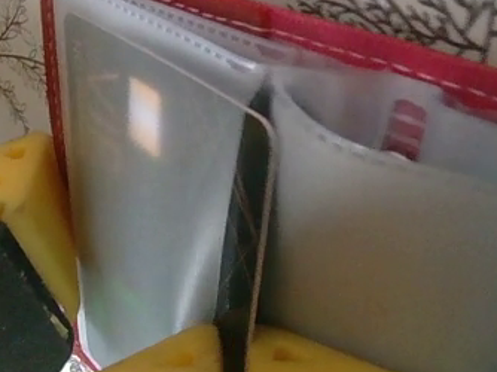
- To look directly at the card holder at (x=488, y=91), should a person sharing the camera's viewpoint turn left or right?
- right
- Of the two upright gridlines in a rule-of-thirds overlay, which one, right or left, is closer to the card holder at (x=488, y=91)?
- right
